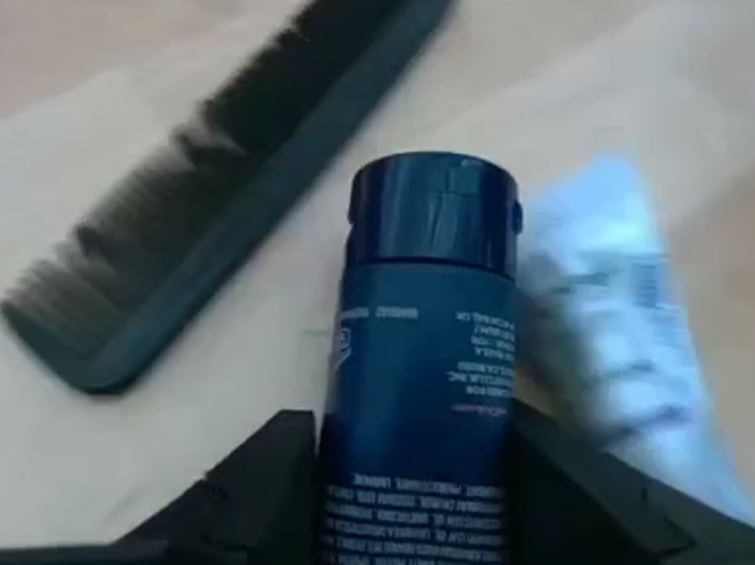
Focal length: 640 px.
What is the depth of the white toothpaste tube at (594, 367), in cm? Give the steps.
True size ~ 2.6 cm
Endpoints: (536, 387), (689, 336)
Apparent size = sqrt((689 - 536)**2 + (387 - 336)**2) = 161 px
Distance from the camera = focal length * true size / apparent size = 640 * 2.6 / 161 = 10.3 cm
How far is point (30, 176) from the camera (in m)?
0.125
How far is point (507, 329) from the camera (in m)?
0.097
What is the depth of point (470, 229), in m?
0.096
